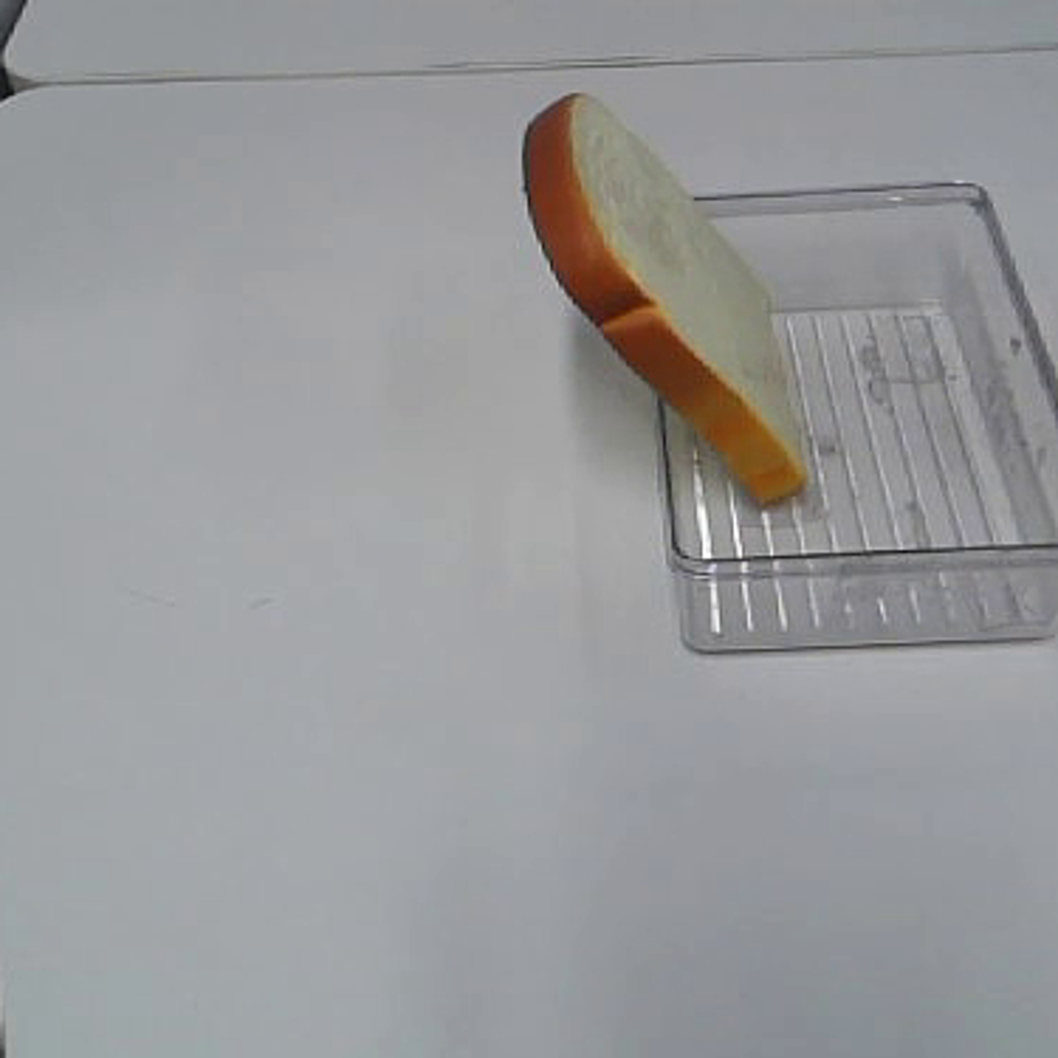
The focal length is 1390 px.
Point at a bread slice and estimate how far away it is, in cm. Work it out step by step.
Location: (630, 241)
Edge pixels: (532, 128), (801, 450)
Apparent size = √((801 - 532)² + (450 - 128)²) = 420 px
Actual size ≈ 14.1 cm
Distance from the camera = focal length × actual size / apparent size = 1390 × 14.1 / 420 = 46.7 cm
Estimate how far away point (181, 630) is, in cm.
46.9
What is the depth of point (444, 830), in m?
0.414
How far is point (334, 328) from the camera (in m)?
0.571
